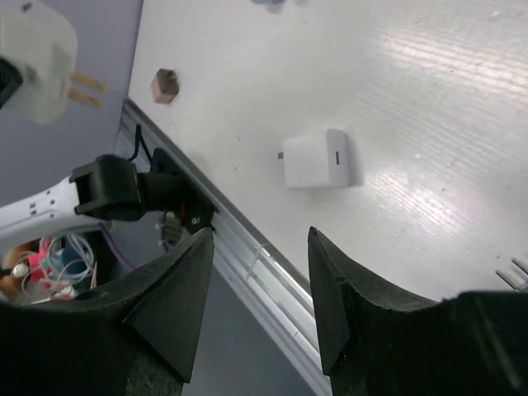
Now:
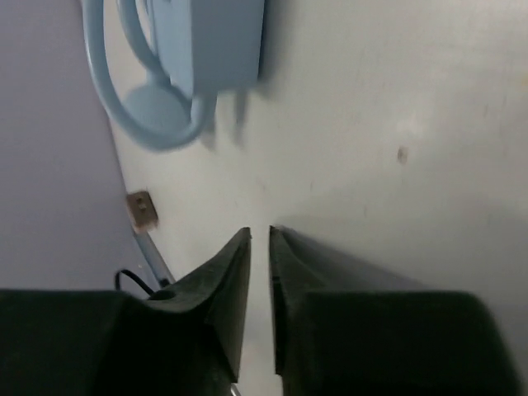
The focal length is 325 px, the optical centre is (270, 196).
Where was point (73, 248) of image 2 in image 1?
[69, 121]
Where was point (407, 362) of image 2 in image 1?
on the gripper
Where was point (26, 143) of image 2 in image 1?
[73, 14]
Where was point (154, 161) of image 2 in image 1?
[203, 40]
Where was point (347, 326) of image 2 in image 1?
on the gripper
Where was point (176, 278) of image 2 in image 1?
[179, 138]
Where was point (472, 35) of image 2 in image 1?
out of view
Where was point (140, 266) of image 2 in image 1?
hidden
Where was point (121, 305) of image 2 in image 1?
on the gripper
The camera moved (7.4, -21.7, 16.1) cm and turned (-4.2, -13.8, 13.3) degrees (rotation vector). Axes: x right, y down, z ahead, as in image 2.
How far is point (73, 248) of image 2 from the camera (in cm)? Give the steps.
Match in image 1: (69, 121)
Lens distortion: small
Without the rotation = (69, 121) rotated by (4.2, 13.8, -13.3) degrees = (150, 141)
Shift in y = 141 - 248 = -107 px
Pixels from centre = 141 - 196 = -55 px
Depth = (focal length * move down - pixels from centre * move ahead) / shift = (325 * (-21.7) - (-55) * 16.1) / (-107) = (-7052.5 - (-885.5)) / (-107) = -6167 / (-107) = 57.6 cm
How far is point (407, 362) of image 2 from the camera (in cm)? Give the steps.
Match in image 1: it moves with the camera, so can't triangulate
Estimated depth ~ 3.0 cm
